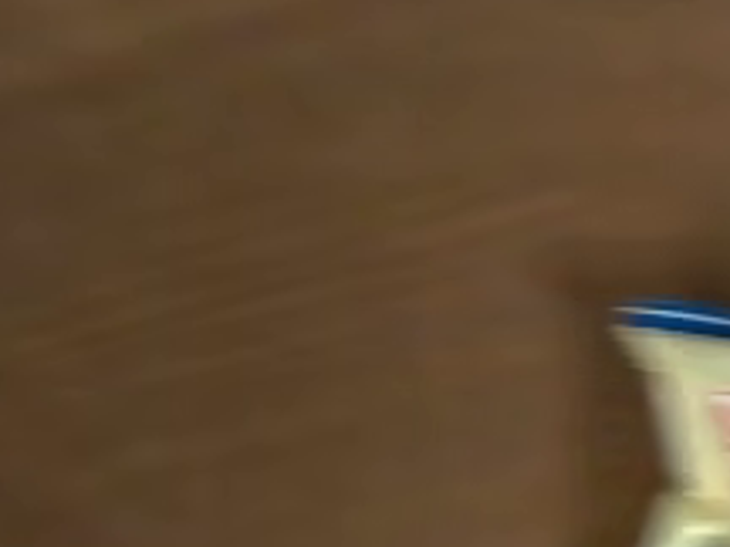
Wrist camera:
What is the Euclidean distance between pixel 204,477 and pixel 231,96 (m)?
approx. 0.119m
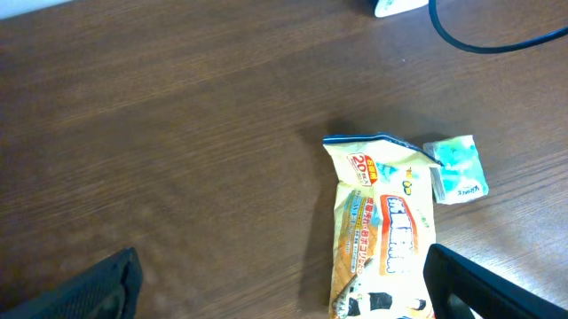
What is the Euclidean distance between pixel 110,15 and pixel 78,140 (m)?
approx. 0.160m
